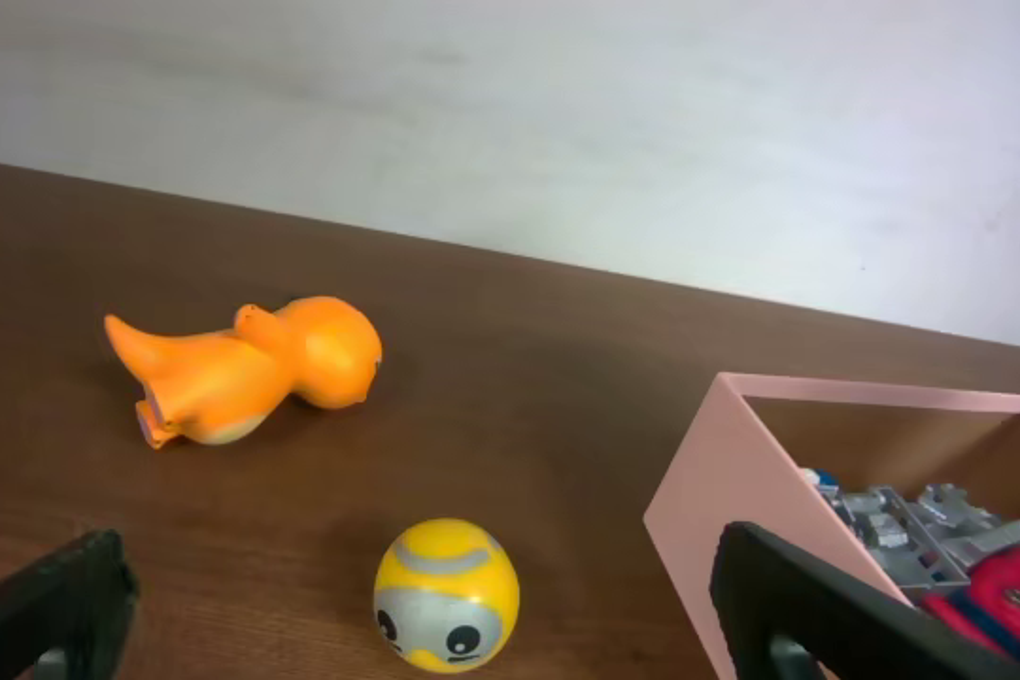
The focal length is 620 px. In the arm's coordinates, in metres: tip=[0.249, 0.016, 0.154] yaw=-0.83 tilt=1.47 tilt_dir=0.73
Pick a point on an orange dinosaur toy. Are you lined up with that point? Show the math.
Orange dinosaur toy: pixel (248, 369)
Spot straight below the gripper: below the picture
Error right in the picture ~ -0.077 m
Error up in the picture ~ 0.198 m
Picture right, in the arm's axes = (cos(yaw), sin(yaw)) = (cos(-0.83), sin(-0.83)) = (0.675, -0.738)
Picture up, in the arm's axes = (-sin(yaw), cos(yaw)) = (0.738, 0.675)
Move = error right * picture right + error up * picture up = -0.077 * (0.675, -0.738) + 0.198 * (0.738, 0.675) = (0.094, 0.190) m
Target = tip + move = (0.249, 0.016) + (0.094, 0.190) = (0.343, 0.206) m
Length of the move = sqrt(0.094**2 + 0.190**2) = 0.212 m
Lined up (within 0.02 m)? 0.212 >= 0.02, so no
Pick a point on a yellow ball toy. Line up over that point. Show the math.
Yellow ball toy: pixel (446, 595)
Spot straight below the gripper: below the picture
Error right in the picture ~ 0.026 m
Error up in the picture ~ 0.078 m
Picture right, in the arm's axes = (cos(yaw), sin(yaw)) = (cos(-0.83), sin(-0.83)) = (0.675, -0.738)
Picture up, in the arm's axes = (-sin(yaw), cos(yaw)) = (0.738, 0.675)
Move = error right * picture right + error up * picture up = 0.026 * (0.675, -0.738) + 0.078 * (0.738, 0.675) = (0.075, 0.033) m
Target = tip + move = (0.249, 0.016) + (0.075, 0.033) = (0.324, 0.049) m
Length of the move = sqrt(0.075**2 + 0.033**2) = 0.082 m
Lined up before moving (within 0.02 m)? 0.082 >= 0.02, so no
